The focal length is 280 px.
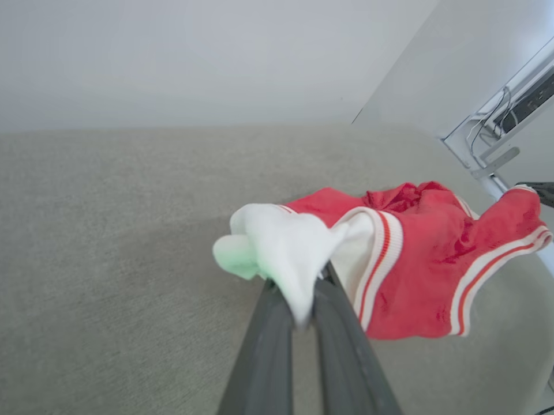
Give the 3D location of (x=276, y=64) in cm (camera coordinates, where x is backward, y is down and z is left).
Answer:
(-50.4, -25.5, 0.3)

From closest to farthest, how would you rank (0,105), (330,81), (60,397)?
(60,397) < (0,105) < (330,81)

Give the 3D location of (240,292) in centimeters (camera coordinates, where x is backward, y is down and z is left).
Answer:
(-24.9, 7.3, 3.1)

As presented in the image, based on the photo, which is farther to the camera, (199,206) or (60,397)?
(199,206)

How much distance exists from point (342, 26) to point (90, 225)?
0.503 meters

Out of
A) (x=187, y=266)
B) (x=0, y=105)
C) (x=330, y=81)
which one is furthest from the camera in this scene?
(x=330, y=81)

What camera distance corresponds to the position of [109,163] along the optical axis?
283mm

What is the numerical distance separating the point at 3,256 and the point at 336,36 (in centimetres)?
55.1

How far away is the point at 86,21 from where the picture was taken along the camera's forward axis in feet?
1.063

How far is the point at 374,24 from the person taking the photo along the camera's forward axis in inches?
20.85

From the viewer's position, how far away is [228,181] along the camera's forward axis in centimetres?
32.1

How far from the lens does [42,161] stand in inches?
10.26

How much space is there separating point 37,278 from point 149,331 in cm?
8.3

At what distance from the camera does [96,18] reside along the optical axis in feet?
1.067

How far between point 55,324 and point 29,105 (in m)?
0.315

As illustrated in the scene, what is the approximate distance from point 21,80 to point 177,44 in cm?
18.6

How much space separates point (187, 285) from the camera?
237 millimetres

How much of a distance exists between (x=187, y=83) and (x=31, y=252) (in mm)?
331

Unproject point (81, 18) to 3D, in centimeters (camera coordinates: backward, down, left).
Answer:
(-31.8, -20.9, 21.6)

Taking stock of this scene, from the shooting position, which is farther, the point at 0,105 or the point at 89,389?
the point at 0,105

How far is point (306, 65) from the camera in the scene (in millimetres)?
539

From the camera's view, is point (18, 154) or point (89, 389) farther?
point (18, 154)

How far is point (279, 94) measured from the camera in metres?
0.573
